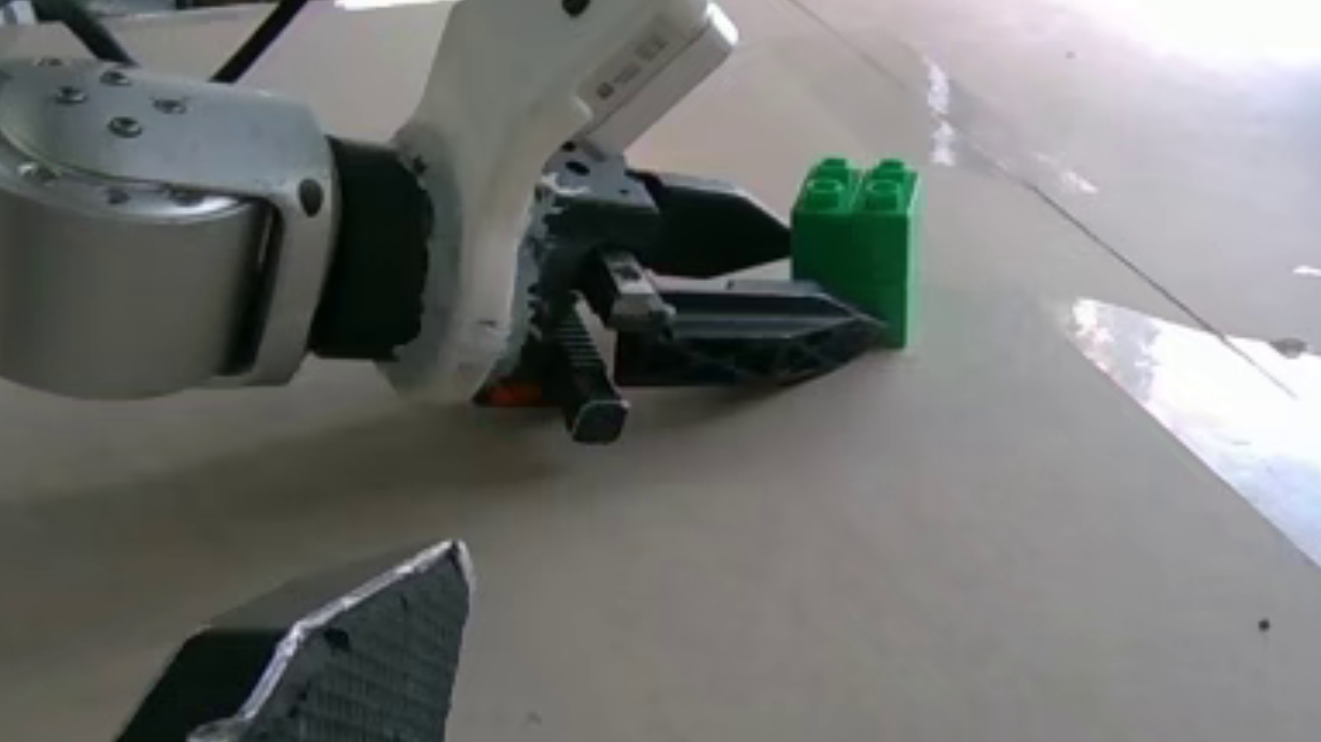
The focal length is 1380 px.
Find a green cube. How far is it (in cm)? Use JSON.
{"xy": [853, 243], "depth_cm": 34.9}
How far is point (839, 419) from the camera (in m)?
0.336
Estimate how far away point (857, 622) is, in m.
0.271
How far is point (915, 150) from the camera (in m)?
0.486
